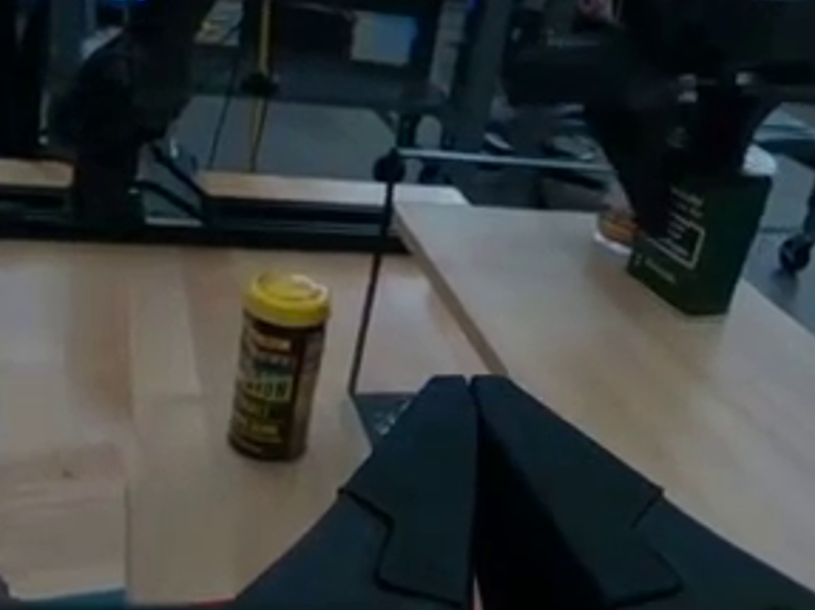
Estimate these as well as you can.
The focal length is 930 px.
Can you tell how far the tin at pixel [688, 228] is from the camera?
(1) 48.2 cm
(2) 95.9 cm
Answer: 1
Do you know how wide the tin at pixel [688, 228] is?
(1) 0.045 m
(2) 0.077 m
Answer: 1
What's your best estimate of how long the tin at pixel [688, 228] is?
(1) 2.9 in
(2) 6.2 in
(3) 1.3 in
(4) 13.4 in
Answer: 1
